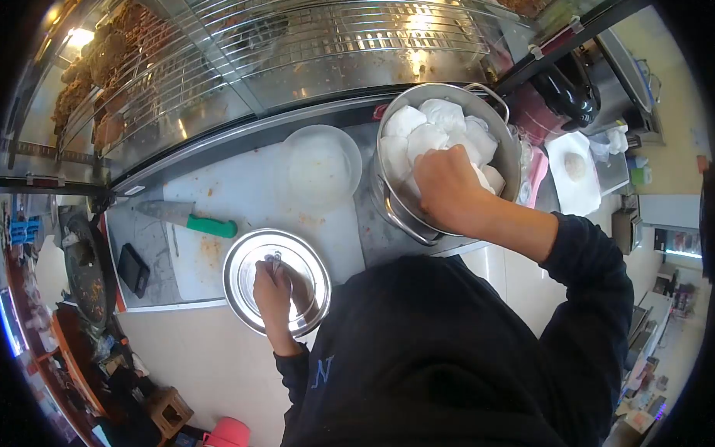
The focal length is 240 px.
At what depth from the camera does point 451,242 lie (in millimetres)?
466

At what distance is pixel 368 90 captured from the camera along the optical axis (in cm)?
32.2

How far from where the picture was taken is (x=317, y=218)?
0.44 m

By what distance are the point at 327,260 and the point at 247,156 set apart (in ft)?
0.87

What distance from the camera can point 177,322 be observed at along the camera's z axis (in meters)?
1.19

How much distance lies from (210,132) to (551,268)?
49.9 centimetres

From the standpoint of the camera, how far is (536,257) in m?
0.19

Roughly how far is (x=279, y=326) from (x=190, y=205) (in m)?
0.33

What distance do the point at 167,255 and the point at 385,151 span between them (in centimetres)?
54.6

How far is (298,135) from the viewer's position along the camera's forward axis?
15.61 inches

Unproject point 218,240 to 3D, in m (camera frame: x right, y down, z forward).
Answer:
(-0.290, 0.036, 0.435)

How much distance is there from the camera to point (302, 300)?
1.455 ft

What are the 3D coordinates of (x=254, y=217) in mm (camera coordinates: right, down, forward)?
(-201, -11, 436)

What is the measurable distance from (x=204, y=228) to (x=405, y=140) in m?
0.41

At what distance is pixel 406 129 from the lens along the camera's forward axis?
1.048ft

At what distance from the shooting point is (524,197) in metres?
0.40

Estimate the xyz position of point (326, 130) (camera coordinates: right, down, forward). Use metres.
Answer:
(-0.055, -0.166, 0.403)

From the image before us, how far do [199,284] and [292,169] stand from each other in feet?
1.08
